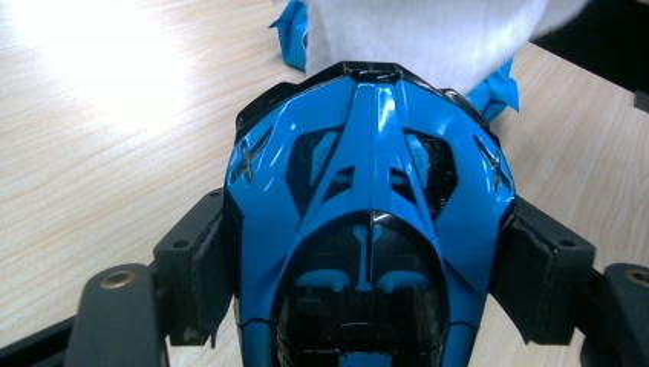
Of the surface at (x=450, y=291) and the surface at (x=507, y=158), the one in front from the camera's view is the surface at (x=450, y=291).
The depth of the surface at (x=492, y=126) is 31.0 centimetres.
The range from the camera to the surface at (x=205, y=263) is 6.9 centimetres.
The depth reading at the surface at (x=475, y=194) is 7.1 centimetres.
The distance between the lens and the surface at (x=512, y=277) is 7.7 centimetres.
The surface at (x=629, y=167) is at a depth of 31.0 centimetres.
